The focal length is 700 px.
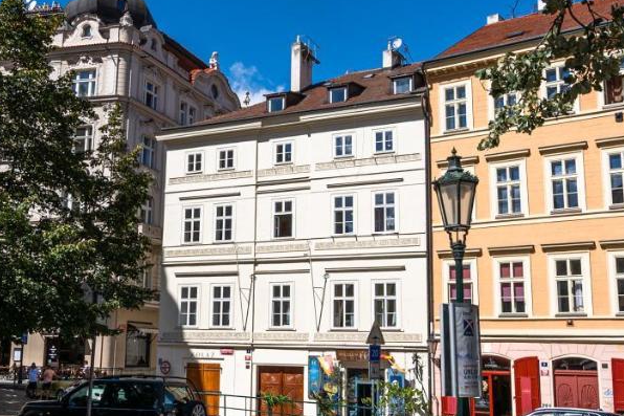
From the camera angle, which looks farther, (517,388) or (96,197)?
(517,388)

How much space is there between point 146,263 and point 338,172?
1433cm

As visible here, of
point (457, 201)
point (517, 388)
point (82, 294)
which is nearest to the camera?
point (457, 201)

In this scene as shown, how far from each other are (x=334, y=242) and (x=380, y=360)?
6842 mm

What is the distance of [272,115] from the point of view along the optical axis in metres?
31.9

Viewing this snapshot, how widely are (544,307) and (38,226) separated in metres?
18.8

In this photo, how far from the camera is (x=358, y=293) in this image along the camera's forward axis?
28619 millimetres

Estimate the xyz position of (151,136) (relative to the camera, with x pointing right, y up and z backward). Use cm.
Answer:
(-1069, 469, -4542)

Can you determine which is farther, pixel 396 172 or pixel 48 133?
pixel 396 172

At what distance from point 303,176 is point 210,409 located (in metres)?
10.9

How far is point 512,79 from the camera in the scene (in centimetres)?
755

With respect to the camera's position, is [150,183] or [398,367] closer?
[150,183]

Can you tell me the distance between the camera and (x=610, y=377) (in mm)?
24360

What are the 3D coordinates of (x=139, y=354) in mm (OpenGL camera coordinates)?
(-11367, -9648, -44651)

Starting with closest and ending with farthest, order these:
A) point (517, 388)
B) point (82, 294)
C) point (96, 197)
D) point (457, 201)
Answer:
point (457, 201) < point (82, 294) < point (96, 197) < point (517, 388)

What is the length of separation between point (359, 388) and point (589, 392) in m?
8.42

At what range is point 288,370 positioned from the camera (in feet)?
95.9

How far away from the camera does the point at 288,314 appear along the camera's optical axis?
2981 cm

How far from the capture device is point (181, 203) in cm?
3326

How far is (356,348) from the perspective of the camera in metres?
28.2

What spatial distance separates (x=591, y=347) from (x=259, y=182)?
15084mm

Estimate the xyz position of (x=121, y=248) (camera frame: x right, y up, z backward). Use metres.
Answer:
(-4.28, -0.92, -15.27)

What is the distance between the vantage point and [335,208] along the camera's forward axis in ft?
98.2
